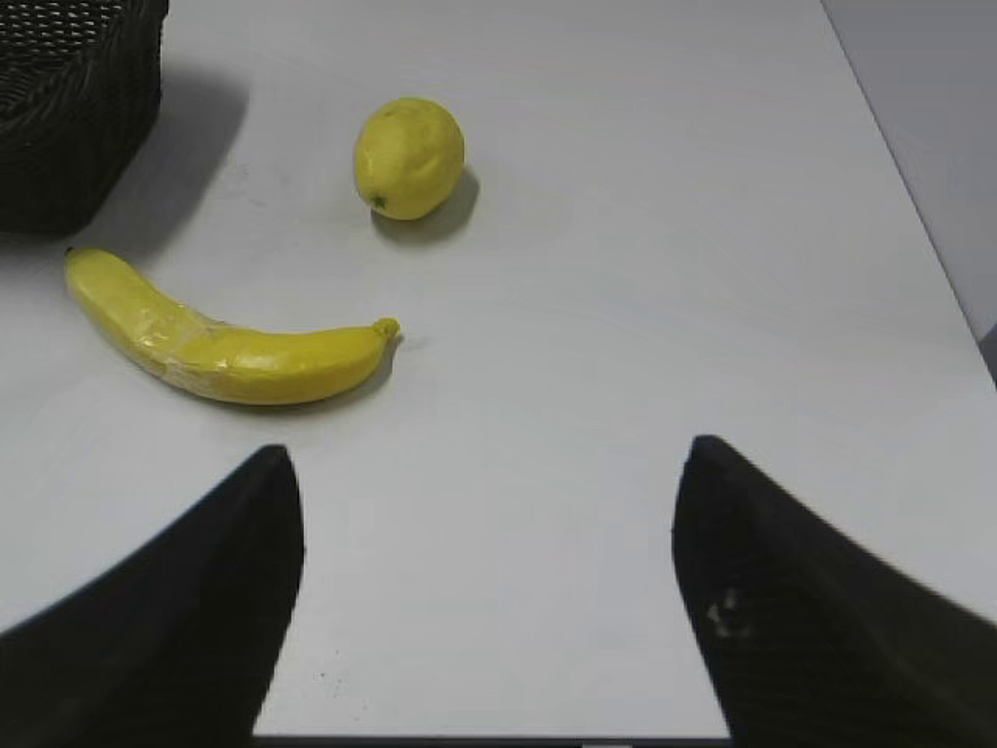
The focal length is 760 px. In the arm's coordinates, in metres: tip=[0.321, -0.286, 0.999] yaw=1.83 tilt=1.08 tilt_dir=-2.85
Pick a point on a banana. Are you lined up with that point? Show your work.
Banana: at (218, 346)
Where the gripper would land if it went straight down: below the picture
Offset right in the picture ~ -0.141 m
Offset up in the picture ~ 0.175 m
Picture right, in the arm's axes = (cos(yaw), sin(yaw)) = (cos(1.83), sin(1.83)) = (-0.256, 0.967)
Picture up, in the arm's axes = (-sin(yaw), cos(yaw)) = (-0.967, -0.256)
Move = offset right * picture right + offset up * picture up = -0.141 * (-0.256, 0.967) + 0.175 * (-0.967, -0.256) = (-0.133, -0.181) m
Target = tip + move = (0.321, -0.286) + (-0.133, -0.181) = (0.188, -0.467) m
Length of the move = sqrt((-0.133)**2 + (-0.181)**2) = 0.225 m
Lined up (within 0.02 m)? 0.225 >= 0.02, so no
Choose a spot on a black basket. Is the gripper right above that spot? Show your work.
Black basket: at (80, 111)
Where the gripper would land if it went straight down: below the picture
Offset right in the picture ~ -0.213 m
Offset up in the picture ~ 0.283 m
Picture right, in the arm's axes = (cos(yaw), sin(yaw)) = (cos(1.83), sin(1.83)) = (-0.256, 0.967)
Picture up, in the arm's axes = (-sin(yaw), cos(yaw)) = (-0.967, -0.256)
Move = offset right * picture right + offset up * picture up = -0.213 * (-0.256, 0.967) + 0.283 * (-0.967, -0.256) = (-0.219, -0.278) m
Target = tip + move = (0.321, -0.286) + (-0.219, -0.278) = (0.102, -0.564) m
Length of the move = sqrt((-0.219)**2 + (-0.278)**2) = 0.354 m
Lined up (within 0.02 m)? 0.354 >= 0.02, so no
